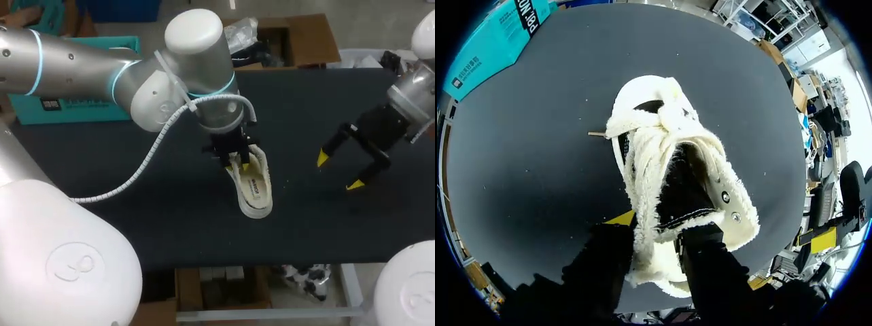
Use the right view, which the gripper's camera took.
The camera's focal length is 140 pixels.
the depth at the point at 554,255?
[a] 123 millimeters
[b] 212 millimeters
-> [a] 123 millimeters
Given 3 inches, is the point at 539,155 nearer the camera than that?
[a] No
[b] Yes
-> [a] No
